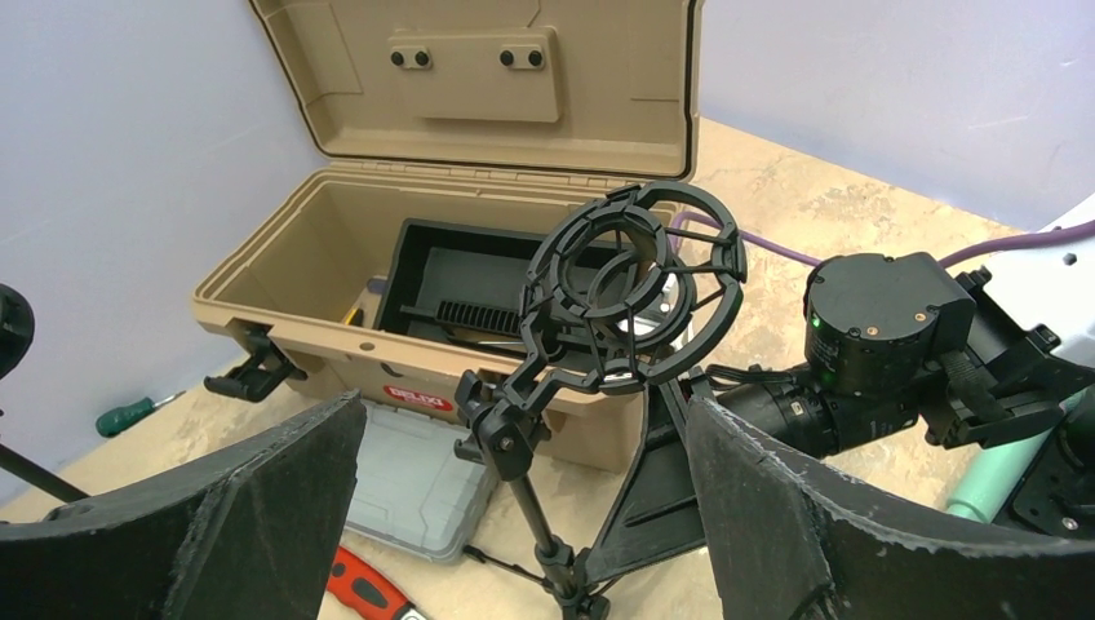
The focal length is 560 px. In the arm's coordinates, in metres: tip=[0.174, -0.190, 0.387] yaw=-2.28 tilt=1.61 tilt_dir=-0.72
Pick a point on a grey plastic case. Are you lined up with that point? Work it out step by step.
Grey plastic case: at (424, 490)
Going straight down, the gripper lands: below the picture
Error right in the picture ≈ -0.159 m
Error up in the picture ≈ 0.138 m
Picture right, in the arm's axes = (cos(yaw), sin(yaw)) = (cos(-2.28), sin(-2.28)) = (-0.651, -0.759)
Picture up, in the arm's axes = (-sin(yaw), cos(yaw)) = (0.759, -0.651)
Move = error right × picture right + error up × picture up = -0.159 × (-0.651, -0.759) + 0.138 × (0.759, -0.651) = (0.208, 0.031) m
New position = tip + move = (0.174, -0.190) + (0.208, 0.031) = (0.382, -0.159) m
Distance to move = √(0.208² + 0.031²) = 0.210 m
Lined up (within 0.02 m)? 0.210 ≥ 0.02, so no
